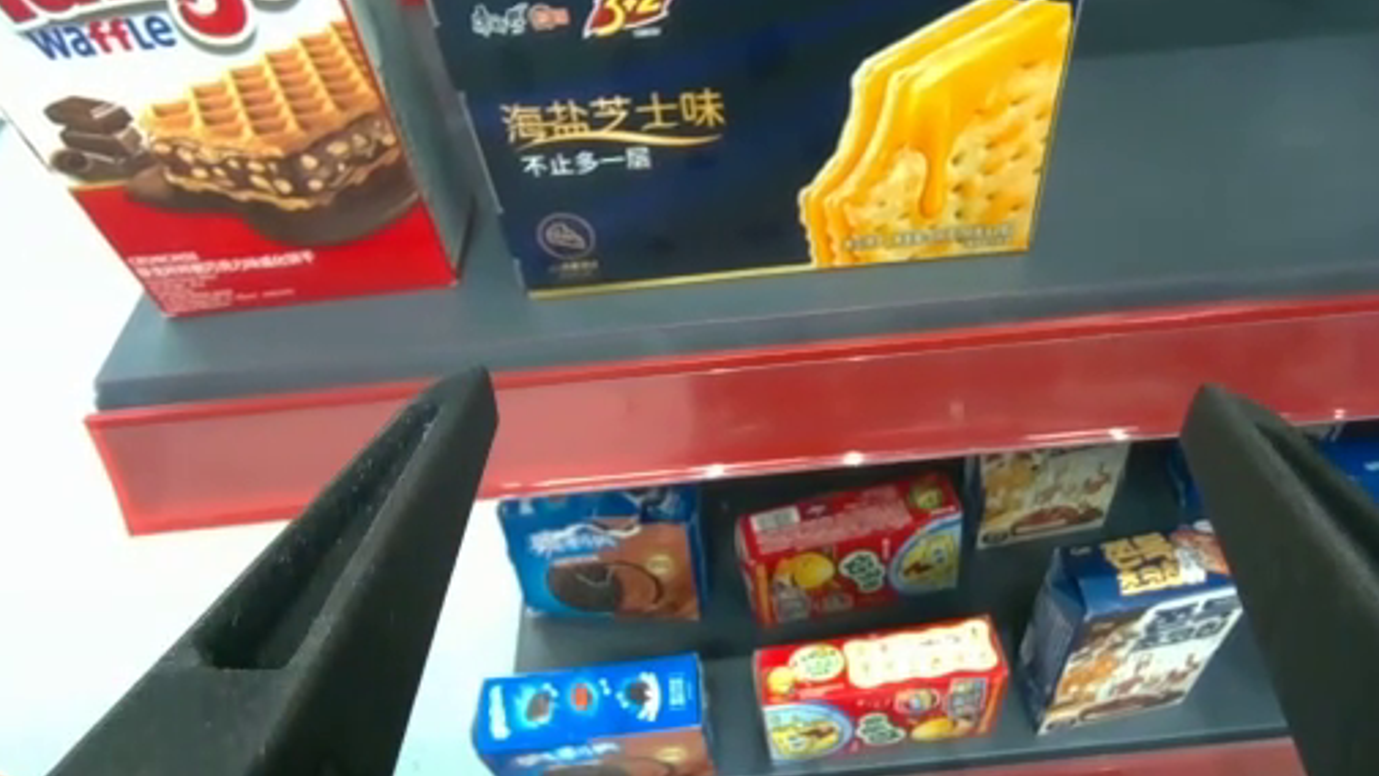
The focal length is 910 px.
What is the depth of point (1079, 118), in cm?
31.6
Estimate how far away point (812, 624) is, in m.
0.601
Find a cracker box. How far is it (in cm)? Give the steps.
Position in the image: (886, 689)
Edges: (762, 708), (1005, 671)
Size in the image = sqrt((1005 - 762)^2 + (708 - 671)^2) = 246 px
Physical size ≈ 14.3 cm
Depth = focal length * physical size / size in the image = 910 * 14.3 / 246 = 52.9 cm
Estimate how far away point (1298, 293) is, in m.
0.264
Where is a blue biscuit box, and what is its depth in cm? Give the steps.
Position in the image: (588, 730)
Edges: (477, 746), (702, 717)
Size in the image = sqrt((702 - 477)^2 + (746 - 717)^2) = 227 px
Physical size ≈ 12.6 cm
Depth = focal length * physical size / size in the image = 910 * 12.6 / 227 = 50.5 cm
